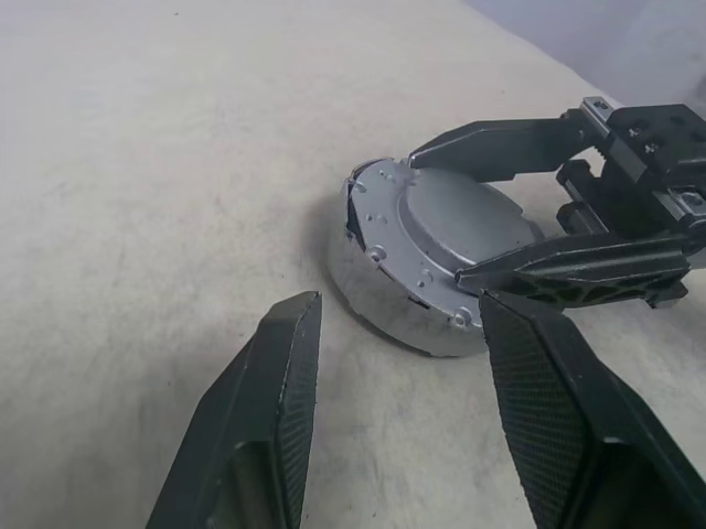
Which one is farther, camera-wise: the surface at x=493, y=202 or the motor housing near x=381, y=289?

surface at x=493, y=202

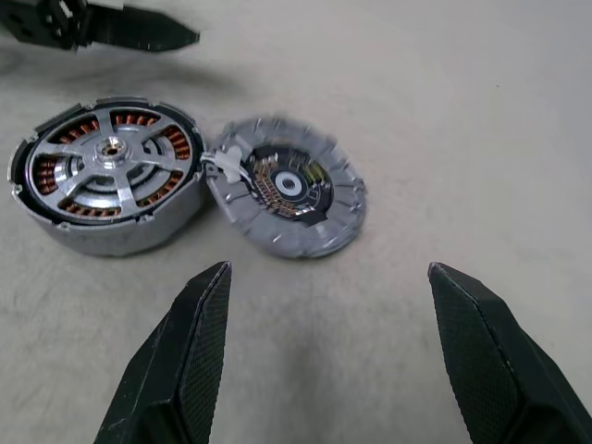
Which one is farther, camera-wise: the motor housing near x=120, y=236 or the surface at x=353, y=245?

surface at x=353, y=245

